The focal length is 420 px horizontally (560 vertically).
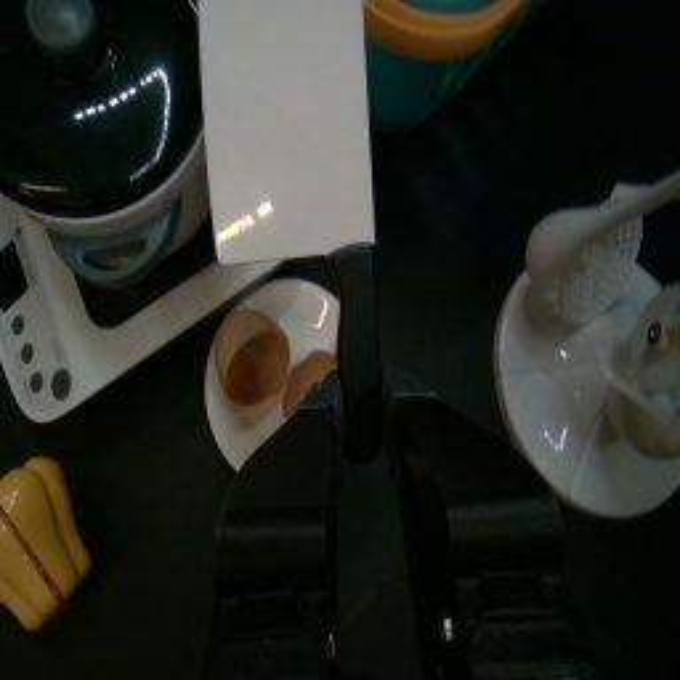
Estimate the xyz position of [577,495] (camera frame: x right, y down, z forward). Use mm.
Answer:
(147, 74, 258)

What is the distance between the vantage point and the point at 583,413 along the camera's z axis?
265 millimetres

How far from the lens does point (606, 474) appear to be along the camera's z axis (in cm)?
26.0

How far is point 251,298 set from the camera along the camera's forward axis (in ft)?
0.833

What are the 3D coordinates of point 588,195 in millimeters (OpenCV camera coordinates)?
(181, -79, 304)

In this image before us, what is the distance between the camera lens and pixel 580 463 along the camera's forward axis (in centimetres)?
26.0

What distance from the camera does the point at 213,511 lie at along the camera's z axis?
9.63 inches

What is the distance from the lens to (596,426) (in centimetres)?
26.4

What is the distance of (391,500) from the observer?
0.842ft

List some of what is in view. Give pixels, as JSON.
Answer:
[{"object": "small white plate", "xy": [237, 423]}, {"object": "cleaver", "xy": [285, 131]}]

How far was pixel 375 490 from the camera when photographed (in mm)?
257
